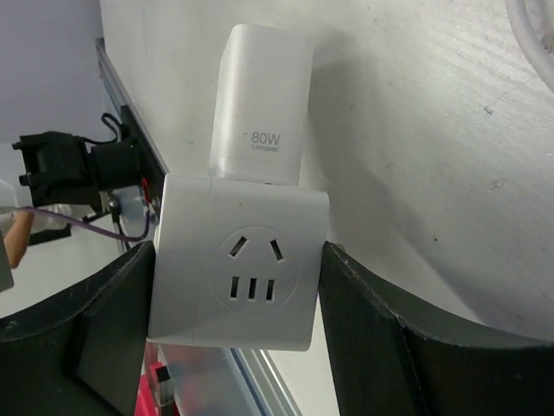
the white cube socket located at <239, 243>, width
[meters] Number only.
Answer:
0.054
